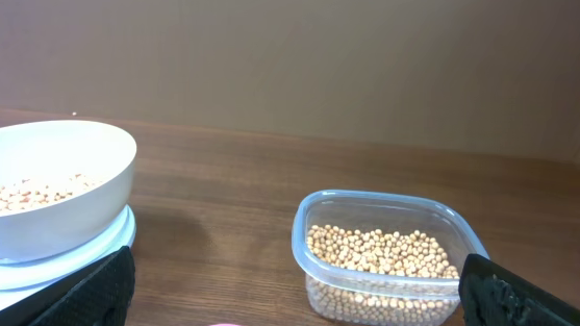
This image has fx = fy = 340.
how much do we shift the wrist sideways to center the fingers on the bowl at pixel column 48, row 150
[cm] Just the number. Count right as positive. -26.9
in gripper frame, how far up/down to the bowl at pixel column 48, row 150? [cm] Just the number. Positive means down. 8.2
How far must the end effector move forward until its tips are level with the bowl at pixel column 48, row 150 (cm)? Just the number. 24.8
